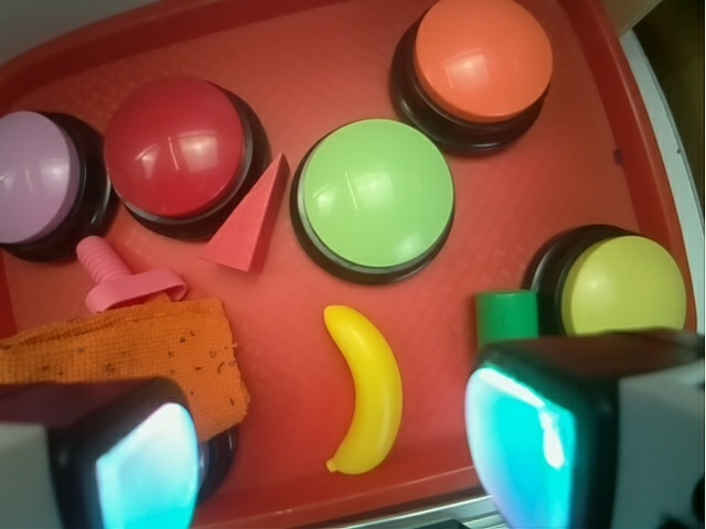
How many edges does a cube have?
A cube has twelve edges.
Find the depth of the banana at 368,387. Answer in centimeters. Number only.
19.1
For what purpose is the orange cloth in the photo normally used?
A cloth of this kind is normally used for wiping and cleaning surfaces.
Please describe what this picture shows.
The picture shows a red tray holding several colourful dome-shaped buttons, a yellow banana, an orange cloth, a red wedge, a green cylindrical object and a pink screw-like piece, with two gripper fingers in the foreground.
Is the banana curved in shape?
Yes, it is curved.
